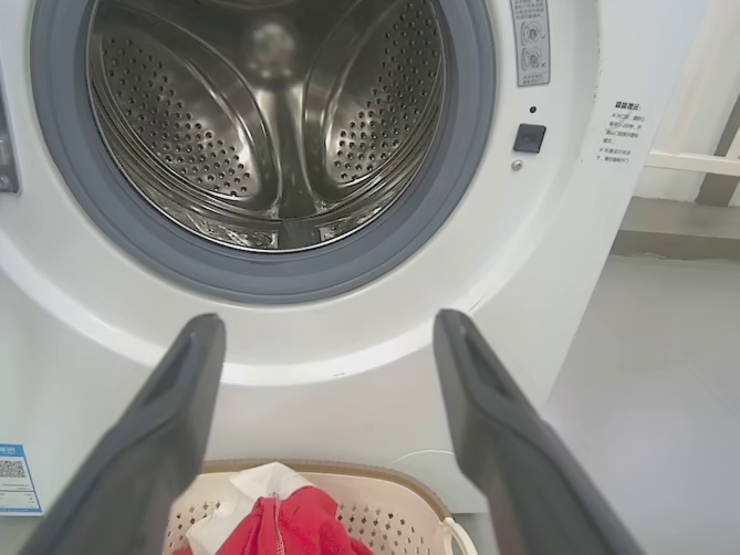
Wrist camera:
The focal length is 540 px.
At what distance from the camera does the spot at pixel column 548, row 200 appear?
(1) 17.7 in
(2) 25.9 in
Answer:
(1)
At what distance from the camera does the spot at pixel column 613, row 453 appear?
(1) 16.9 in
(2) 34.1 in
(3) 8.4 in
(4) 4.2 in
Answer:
(2)
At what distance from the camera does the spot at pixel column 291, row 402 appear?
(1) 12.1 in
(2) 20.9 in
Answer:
(2)
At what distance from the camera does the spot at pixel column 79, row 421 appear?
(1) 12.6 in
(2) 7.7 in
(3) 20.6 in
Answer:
(3)
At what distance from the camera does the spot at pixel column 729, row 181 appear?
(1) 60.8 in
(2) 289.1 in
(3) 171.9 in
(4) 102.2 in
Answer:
(1)
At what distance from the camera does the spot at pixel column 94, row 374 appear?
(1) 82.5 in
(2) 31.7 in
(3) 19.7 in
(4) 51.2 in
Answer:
(3)
